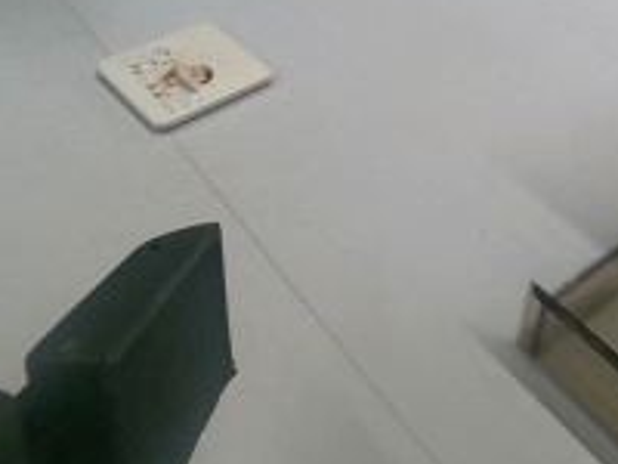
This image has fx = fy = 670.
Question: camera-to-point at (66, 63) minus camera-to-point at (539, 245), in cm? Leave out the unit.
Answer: 9.0

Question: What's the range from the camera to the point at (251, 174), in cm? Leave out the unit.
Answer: 26.2

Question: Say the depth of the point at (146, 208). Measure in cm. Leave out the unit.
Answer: 25.4

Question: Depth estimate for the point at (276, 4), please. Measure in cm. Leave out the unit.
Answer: 34.5

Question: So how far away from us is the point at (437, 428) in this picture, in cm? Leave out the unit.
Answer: 18.7

